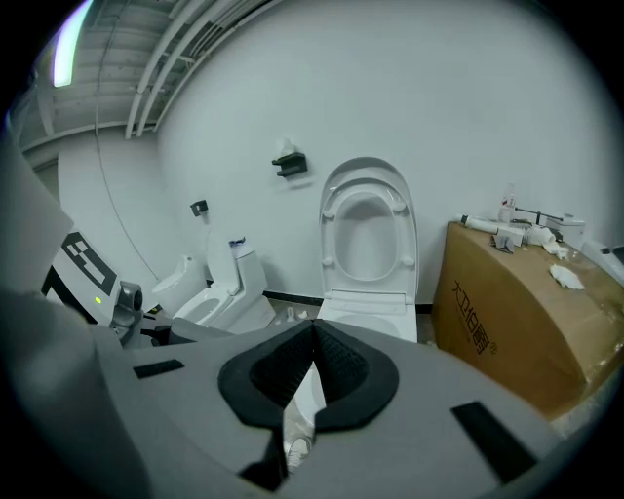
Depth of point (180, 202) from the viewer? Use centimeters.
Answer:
146.9
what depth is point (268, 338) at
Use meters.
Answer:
0.071
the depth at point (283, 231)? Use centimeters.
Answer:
103.6
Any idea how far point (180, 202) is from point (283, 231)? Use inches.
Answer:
64.2
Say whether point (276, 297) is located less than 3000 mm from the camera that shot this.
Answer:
Yes
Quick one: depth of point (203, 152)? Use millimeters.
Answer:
1034
